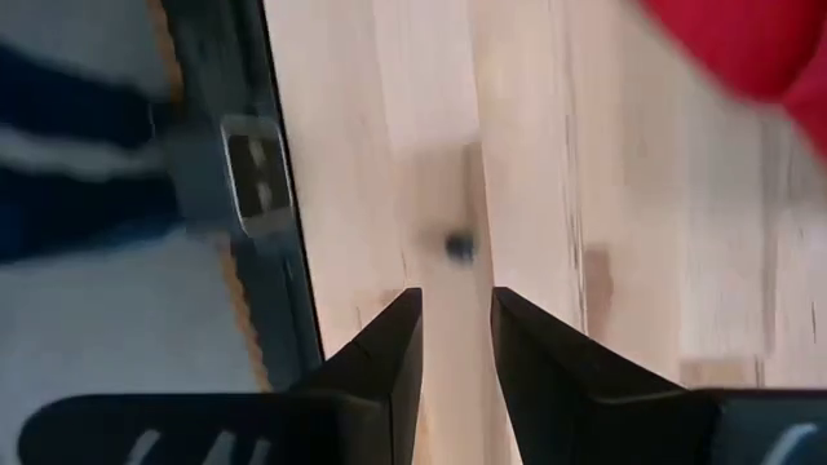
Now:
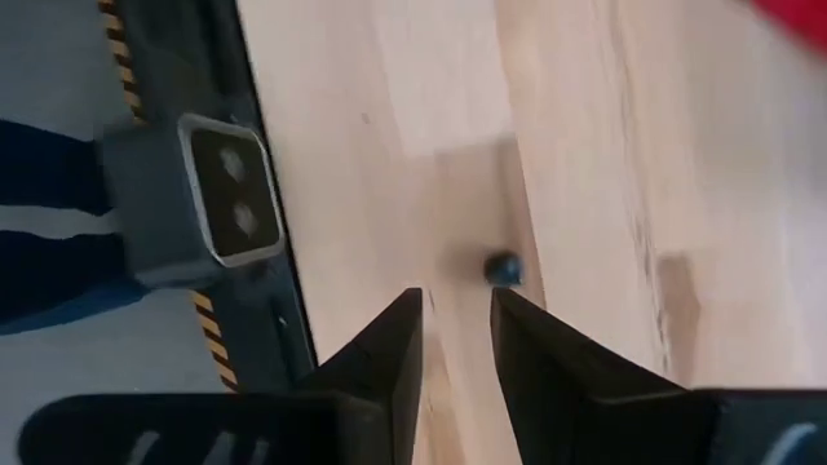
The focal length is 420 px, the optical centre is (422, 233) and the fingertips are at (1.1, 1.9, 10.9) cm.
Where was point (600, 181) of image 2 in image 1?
[544, 181]
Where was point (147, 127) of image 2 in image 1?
[196, 124]
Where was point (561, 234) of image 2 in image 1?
[509, 221]
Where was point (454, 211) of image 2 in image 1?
[426, 195]
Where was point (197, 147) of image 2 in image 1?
[232, 147]
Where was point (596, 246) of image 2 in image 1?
[537, 232]
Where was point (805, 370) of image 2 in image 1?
[688, 340]
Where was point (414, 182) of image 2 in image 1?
[397, 170]
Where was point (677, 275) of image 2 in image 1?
[599, 261]
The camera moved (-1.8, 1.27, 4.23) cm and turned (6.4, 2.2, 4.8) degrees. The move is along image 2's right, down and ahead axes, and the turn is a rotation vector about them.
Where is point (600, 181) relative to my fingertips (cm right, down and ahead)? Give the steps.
Match in image 1: (544, 181)
Lens distortion: small
With the camera's turn undone = (544, 181) rotated by (-6.4, -2.2, -4.8) degrees = (523, 219)
Disparity in x = 523 - 600 = -77 px
Pixels from centre = 523 - 422 = 101 px
Depth = (focal length × move right - pixels from centre × move ahead) / disparity = (420 × (-1.8) - 101 × 4.23) / (-77) = (-756 - 427.23) / (-77) = -1183.23 / (-77) = 15.4 cm
Right of the camera = (x - centre x) × depth / focal length = (600 - 422) × 15.4 / 420 = 6.5 cm
Down from the camera = (y - centre y) × depth / focal length = (181 - 233) × 15.4 / 420 = -1.9 cm
Offset = (right, down, depth) - fingertips = (6.5, -1.9, 15.4) - (1.1, 1.9, 10.9) = (5.4, -3.8, 4.5) cm
Between the fingers? no
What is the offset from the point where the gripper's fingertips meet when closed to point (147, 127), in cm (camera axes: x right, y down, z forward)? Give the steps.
Match in image 1: (196, 124)
Lens distortion: small
With the camera's turn undone = (196, 124) rotated by (-6.4, -2.2, -4.8) degrees = (173, 191)
Disparity in y = 191 - 127 = 64 px
Pixels from centre = 191 - 233 = -42 px
Depth = (focal length × move down - pixels from centre × move ahead) / disparity = (420 × 1.27 - (-42) × 4.23) / 64 = (533.4 - (-177.66)) / 64 = 711.06 / 64 = 11.1 cm
Right of the camera = (x - centre x) × depth / focal length = (147 - 422) × 11.1 / 420 = -7.3 cm
Down from the camera = (y - centre y) × depth / focal length = (127 - 233) × 11.1 / 420 = -2.8 cm
Offset = (right, down, depth) - fingertips = (-7.3, -2.8, 11.1) - (1.1, 1.9, 10.9) = (-8.4, -4.7, 0.2) cm
Between the fingers? no
